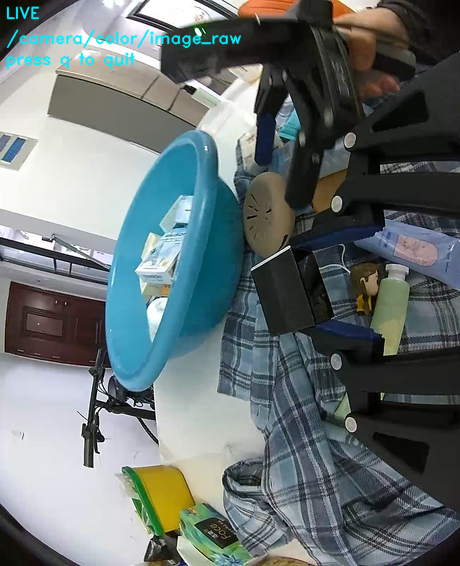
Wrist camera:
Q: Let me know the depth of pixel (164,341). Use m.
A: 0.143
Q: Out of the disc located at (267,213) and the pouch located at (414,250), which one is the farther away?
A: disc
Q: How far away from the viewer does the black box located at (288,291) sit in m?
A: 0.106
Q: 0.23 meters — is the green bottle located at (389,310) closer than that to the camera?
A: Yes.
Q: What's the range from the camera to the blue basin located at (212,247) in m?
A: 0.172
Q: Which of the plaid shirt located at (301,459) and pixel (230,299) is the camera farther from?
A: pixel (230,299)
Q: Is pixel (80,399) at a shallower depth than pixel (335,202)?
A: No.
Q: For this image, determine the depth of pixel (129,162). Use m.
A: 1.428
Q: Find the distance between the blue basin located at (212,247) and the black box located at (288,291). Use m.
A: 0.088
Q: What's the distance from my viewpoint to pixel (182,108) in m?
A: 1.272
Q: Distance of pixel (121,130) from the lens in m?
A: 1.283
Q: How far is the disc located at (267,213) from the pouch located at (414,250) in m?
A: 0.123
